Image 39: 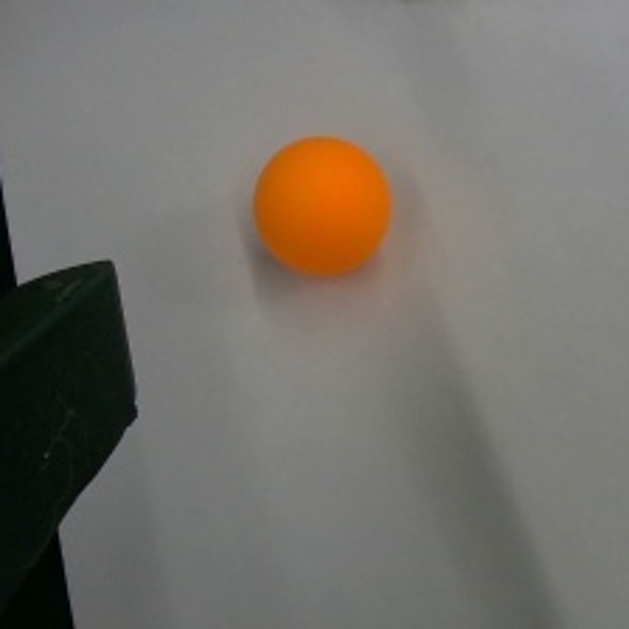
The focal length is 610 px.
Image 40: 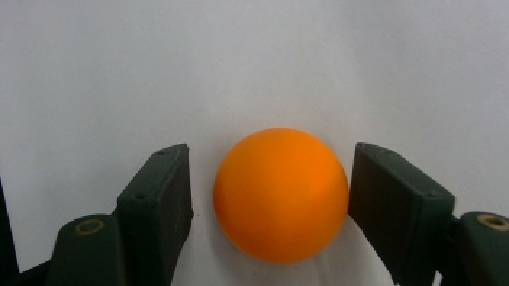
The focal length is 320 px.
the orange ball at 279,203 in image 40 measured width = 38 mm
